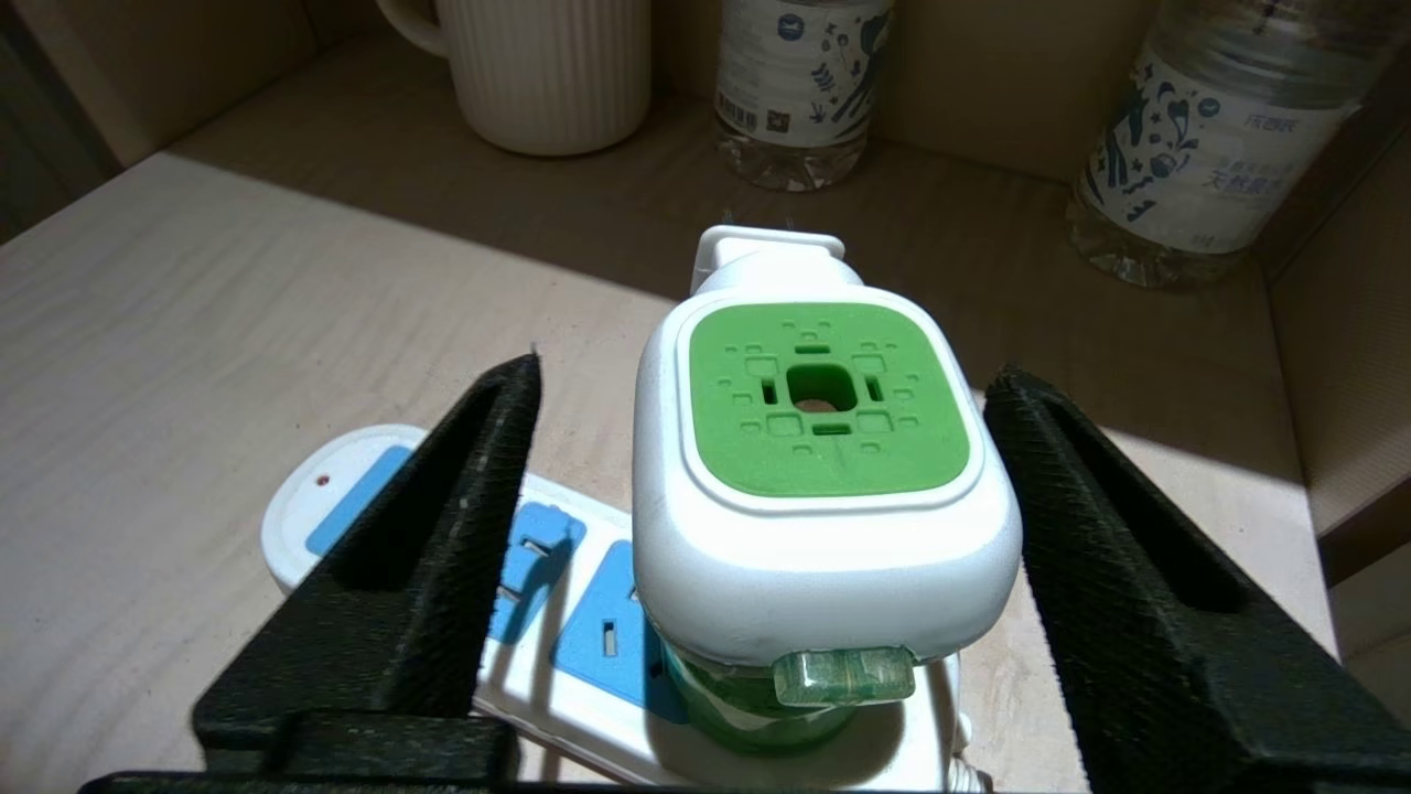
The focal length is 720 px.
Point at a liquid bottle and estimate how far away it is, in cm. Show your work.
Pixel: (1257, 70)
Opposite edges: (1140, 54), (1303, 171)
Apparent span = √((1303 - 1140)² + (171 - 54)²) = 201 px
Actual span ≈ 6.6 cm
Depth = focal length · actual span / apparent span = 720 · 6.6 / 201 = 23.6 cm
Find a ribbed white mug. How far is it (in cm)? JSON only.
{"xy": [551, 56], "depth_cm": 28.9}
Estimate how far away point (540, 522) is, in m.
0.171
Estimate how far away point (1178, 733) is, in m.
0.065
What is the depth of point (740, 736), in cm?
13.2
